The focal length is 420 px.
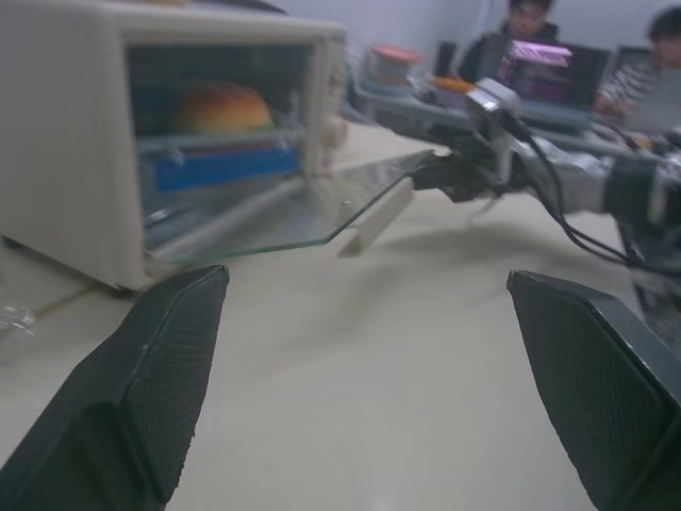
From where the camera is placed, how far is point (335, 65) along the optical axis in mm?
428

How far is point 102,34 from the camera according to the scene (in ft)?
0.67

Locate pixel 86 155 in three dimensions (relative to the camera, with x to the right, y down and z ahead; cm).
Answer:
(-14.7, -5.9, 24.1)

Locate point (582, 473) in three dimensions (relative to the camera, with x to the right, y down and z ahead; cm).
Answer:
(4.3, 3.8, 7.3)

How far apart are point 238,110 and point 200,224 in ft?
0.34

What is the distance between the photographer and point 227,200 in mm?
364

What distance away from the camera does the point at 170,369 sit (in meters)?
0.07

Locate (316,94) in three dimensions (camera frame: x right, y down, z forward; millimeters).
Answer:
(-24, -163, 420)

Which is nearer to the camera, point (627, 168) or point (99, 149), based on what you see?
point (99, 149)

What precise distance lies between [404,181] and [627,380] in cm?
34.0

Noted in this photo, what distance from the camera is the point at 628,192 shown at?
399 millimetres

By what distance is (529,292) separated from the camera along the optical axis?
92mm

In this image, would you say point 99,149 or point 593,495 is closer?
point 593,495

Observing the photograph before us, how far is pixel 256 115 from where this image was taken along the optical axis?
1.216 feet

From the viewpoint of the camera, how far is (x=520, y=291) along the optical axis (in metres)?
0.10

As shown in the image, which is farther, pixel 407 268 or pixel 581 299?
pixel 407 268

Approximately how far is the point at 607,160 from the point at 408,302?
26.3cm

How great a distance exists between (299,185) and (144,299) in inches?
14.12

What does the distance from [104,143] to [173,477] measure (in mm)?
217

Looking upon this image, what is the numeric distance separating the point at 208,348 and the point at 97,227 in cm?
21.9

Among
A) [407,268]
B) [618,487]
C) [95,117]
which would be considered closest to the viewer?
[618,487]

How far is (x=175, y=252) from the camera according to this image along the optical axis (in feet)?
0.96

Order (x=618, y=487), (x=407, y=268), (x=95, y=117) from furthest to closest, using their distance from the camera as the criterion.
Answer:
(x=407, y=268) → (x=95, y=117) → (x=618, y=487)
